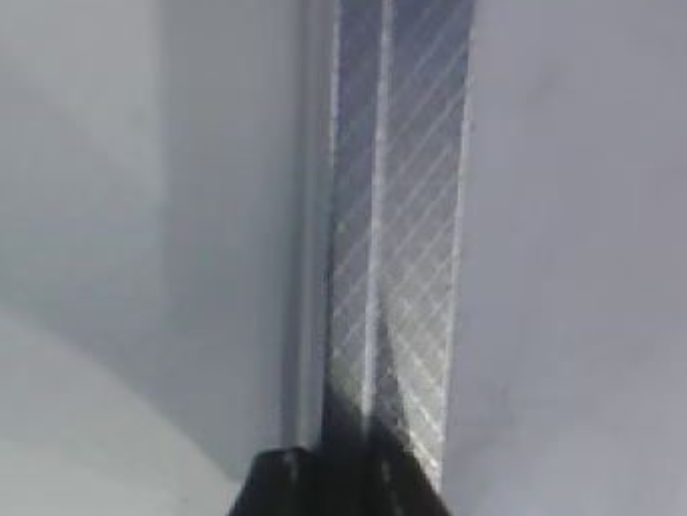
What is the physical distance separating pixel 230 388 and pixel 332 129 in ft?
0.121

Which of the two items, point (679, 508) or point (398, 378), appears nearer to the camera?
point (398, 378)

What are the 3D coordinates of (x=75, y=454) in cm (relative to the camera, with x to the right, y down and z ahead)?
(-3.4, 2.5, 12.5)

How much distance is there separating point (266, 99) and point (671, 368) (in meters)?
0.066

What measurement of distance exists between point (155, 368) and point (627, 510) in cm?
7.0

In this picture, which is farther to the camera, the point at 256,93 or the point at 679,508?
the point at 679,508

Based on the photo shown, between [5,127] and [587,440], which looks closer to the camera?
[5,127]

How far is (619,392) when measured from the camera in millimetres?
135

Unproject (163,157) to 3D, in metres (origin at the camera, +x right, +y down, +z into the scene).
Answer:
(-0.021, -0.012, 0.115)

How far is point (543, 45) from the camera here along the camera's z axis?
0.116 m

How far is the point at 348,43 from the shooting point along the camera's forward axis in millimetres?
111

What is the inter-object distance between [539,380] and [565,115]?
3.5cm

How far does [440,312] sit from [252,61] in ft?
0.124

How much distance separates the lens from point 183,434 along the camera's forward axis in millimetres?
128

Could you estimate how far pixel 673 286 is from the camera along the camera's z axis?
13.1 centimetres

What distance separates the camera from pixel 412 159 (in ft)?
0.378

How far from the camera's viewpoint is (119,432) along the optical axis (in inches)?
4.93

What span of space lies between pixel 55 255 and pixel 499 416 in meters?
0.061

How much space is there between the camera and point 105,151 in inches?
4.46

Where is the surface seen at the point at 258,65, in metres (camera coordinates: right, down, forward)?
(-0.010, -0.022, 0.114)

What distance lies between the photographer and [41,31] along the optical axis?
10.8 centimetres
